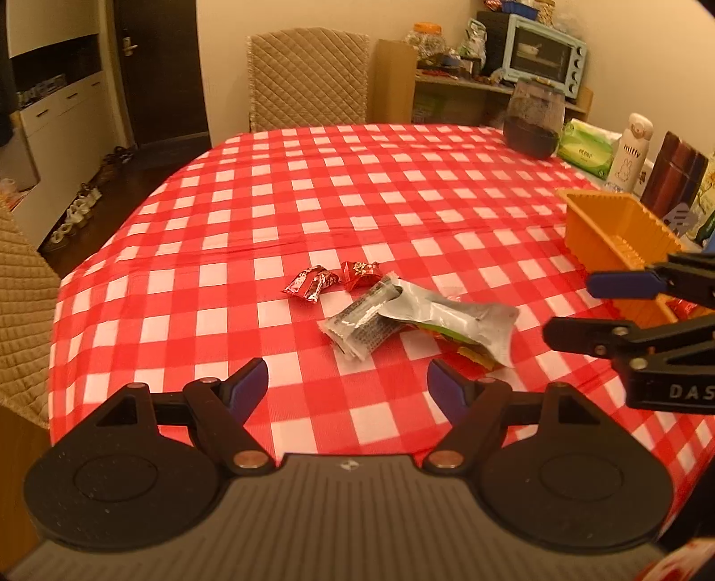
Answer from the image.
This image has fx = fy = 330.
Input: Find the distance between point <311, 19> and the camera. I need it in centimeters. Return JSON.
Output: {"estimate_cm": 101.8}
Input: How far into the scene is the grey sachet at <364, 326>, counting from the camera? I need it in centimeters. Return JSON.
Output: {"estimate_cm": 24.8}
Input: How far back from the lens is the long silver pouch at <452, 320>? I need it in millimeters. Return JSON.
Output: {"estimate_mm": 242}
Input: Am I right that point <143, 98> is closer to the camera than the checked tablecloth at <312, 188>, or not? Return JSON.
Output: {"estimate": false}
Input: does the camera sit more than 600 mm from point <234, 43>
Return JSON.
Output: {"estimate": true}
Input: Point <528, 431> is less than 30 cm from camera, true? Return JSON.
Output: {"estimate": true}
